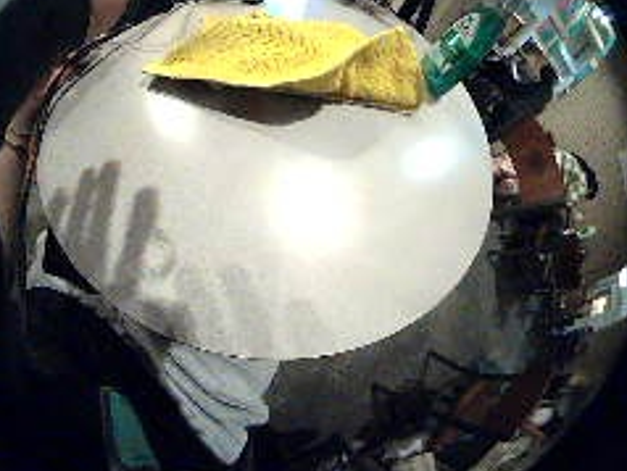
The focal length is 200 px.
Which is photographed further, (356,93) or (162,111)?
(356,93)

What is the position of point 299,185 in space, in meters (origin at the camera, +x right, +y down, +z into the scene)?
(-0.010, -0.036, 0.142)

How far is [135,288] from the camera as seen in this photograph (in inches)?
3.79

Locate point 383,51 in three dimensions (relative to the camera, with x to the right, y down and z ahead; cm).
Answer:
(7.4, -17.4, 13.5)

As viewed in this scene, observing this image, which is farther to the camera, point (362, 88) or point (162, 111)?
point (362, 88)

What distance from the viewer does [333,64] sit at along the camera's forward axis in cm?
10.6

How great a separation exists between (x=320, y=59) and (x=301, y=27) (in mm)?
39

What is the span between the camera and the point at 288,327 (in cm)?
12.8

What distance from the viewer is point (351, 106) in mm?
172

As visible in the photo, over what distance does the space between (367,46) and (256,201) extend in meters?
0.161

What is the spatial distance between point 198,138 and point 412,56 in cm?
22.5

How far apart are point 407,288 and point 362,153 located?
124 mm

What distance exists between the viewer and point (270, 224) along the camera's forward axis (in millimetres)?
132

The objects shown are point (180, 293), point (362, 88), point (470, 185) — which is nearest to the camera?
point (180, 293)

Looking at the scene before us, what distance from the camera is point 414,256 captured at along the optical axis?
0.172 m

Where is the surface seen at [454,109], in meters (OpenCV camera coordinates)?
(0.251, -0.201, 0.254)

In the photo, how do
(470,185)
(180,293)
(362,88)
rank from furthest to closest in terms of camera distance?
1. (470,185)
2. (362,88)
3. (180,293)

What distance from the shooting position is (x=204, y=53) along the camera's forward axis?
102mm

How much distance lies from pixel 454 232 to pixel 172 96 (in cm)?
31.0

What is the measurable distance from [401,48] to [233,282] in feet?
0.862

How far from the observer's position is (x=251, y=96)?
13.8cm

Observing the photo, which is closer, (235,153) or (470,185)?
(235,153)

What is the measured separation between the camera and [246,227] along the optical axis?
0.126 metres
